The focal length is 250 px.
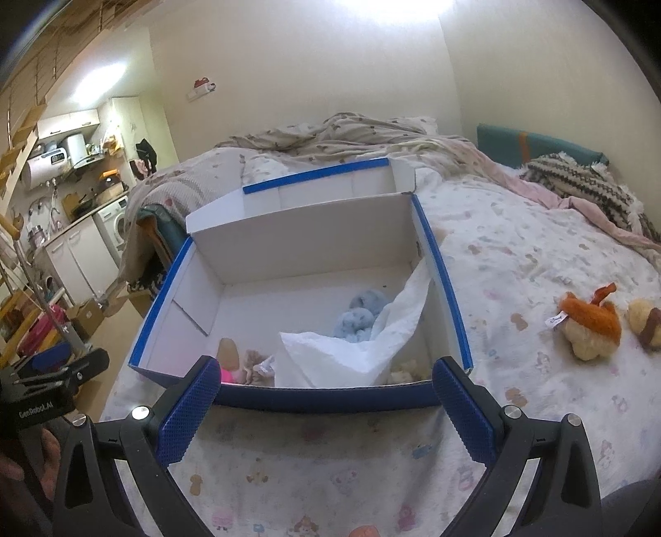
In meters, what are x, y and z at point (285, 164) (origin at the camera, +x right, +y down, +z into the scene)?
(-0.235, -0.668, 1.259)

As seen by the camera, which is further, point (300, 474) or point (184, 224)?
point (184, 224)

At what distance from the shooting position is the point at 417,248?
339 millimetres

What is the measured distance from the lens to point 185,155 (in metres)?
1.504

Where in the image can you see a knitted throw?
[586, 185]

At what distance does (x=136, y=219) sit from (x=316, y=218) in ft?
1.748

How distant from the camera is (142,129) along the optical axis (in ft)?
7.470

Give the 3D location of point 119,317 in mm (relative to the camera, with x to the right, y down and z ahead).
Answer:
(-1643, 241, 1492)

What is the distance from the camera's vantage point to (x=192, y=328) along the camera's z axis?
0.337 m

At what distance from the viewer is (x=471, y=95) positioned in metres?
1.120

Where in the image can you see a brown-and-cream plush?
(645, 321)

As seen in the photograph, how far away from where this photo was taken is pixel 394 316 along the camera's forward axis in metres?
0.256

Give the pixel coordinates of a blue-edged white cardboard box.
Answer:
[313,243]

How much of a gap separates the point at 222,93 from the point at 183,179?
1.225m

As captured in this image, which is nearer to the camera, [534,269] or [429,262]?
[429,262]

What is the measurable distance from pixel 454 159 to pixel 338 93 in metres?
0.972

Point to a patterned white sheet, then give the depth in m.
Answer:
(517, 256), 0.386 m

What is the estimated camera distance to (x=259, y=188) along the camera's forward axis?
54.5cm

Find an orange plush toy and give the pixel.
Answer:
(589, 326)

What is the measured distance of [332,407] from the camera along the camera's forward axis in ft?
0.726

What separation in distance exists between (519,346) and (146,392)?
0.528m

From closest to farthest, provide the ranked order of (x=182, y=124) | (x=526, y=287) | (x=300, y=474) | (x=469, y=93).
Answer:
(x=300, y=474) → (x=526, y=287) → (x=469, y=93) → (x=182, y=124)
